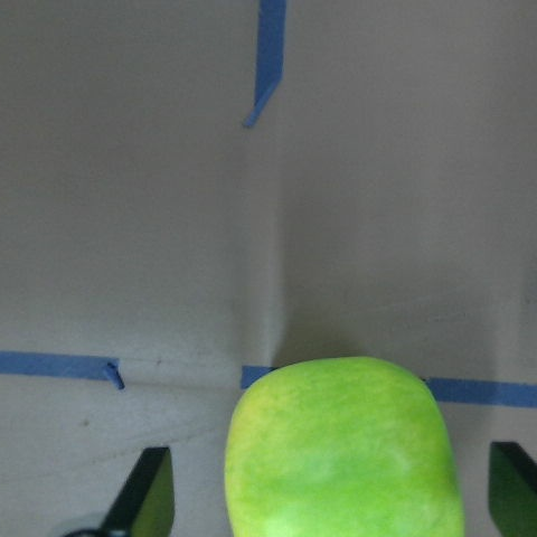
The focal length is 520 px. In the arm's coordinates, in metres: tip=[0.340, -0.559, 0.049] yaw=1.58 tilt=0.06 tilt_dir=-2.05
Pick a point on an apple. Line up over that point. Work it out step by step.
Apple: pixel (339, 452)
Spot straight below the gripper: (326, 455)
Error right in the image ≈ 0.004 m
Error up in the image ≈ 0.004 m
Image right, in the arm's axes = (cos(yaw), sin(yaw)) = (cos(1.58), sin(1.58)) = (-0.009, 1.000)
Image up, in the arm's axes = (-sin(yaw), cos(yaw)) = (-1.000, -0.009)
Move = error right · image right + error up · image up = 0.004 · (-0.009, 1.000) + 0.004 · (-1.000, -0.009) = (-0.004, 0.004) m
New position = tip + move = (0.340, -0.559) + (-0.004, 0.004) = (0.336, -0.555) m
Length of the move = √((-0.004)² + 0.004²) = 0.006 m
Already lined up (within 0.02 m)? 0.006 < 0.02, so yes
